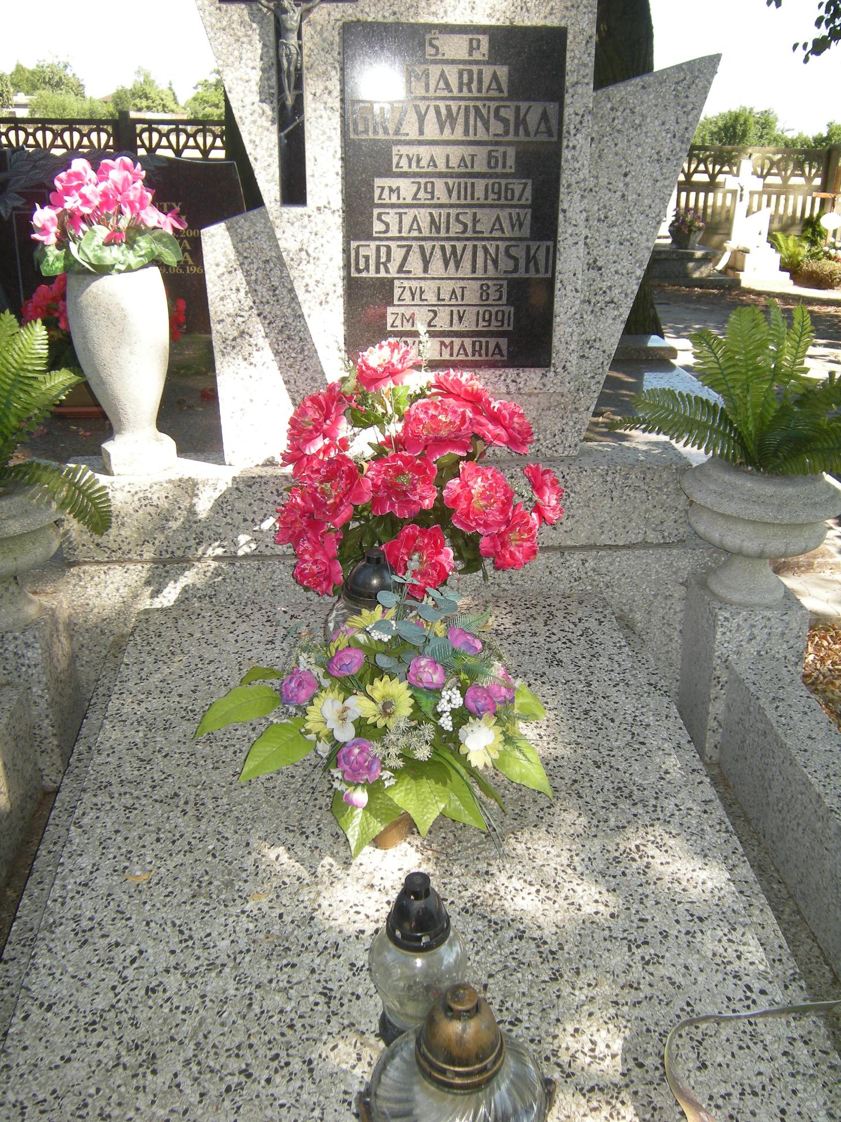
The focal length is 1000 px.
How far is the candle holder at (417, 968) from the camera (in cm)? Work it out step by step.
Opposite edges: (421, 871), (386, 1043)
True size ≈ 19.9 cm
Size in the image = √((421 − 386)² + (1043 − 871)²) = 176 px
Distance = focal length × true size / size in the image = 1000 × 19.9 / 176 = 113.1 cm
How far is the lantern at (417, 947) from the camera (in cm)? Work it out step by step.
Opposite edges: (419, 871), (386, 1042)
True size ≈ 19.8 cm
Size in the image = √((419 − 386)² + (1042 − 871)²) = 174 px
Distance = focal length × true size / size in the image = 1000 × 19.8 / 174 = 113.8 cm
